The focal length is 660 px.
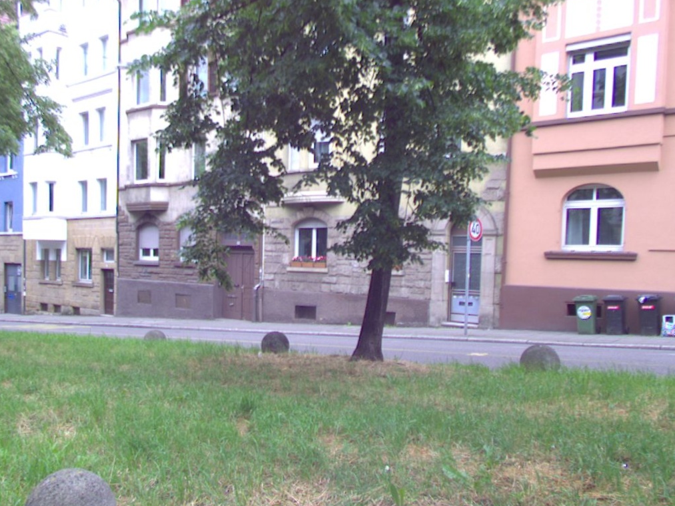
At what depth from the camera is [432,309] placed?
19795mm

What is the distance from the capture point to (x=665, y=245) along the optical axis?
53.9ft

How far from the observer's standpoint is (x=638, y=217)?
1679 centimetres

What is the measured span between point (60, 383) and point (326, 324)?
47.9ft

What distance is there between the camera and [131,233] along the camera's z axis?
93.8ft

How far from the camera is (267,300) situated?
23.7 meters

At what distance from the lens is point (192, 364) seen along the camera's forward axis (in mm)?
8719

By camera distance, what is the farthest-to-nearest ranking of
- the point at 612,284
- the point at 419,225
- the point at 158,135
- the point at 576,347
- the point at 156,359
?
the point at 612,284, the point at 576,347, the point at 156,359, the point at 419,225, the point at 158,135

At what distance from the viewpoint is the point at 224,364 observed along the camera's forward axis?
28.8ft

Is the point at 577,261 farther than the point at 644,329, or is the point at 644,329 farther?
the point at 577,261

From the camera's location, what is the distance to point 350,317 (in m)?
21.5

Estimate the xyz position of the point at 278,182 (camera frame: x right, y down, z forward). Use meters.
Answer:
(-0.75, -0.84, 8.18)

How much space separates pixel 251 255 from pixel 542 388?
1880 cm

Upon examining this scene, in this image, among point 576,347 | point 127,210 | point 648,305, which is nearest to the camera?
point 576,347

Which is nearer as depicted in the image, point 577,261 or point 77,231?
point 577,261

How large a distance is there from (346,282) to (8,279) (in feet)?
76.7

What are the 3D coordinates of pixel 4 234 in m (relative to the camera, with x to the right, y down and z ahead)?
(-18.62, -1.02, 35.46)

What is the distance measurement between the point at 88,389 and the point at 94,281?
24.7 m

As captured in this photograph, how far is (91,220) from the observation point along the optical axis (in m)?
30.5

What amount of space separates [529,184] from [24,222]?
25000mm

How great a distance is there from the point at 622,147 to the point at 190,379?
42.6ft

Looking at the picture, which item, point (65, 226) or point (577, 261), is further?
point (65, 226)

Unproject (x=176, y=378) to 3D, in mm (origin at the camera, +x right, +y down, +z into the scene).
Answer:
(-2002, 1515, 8028)
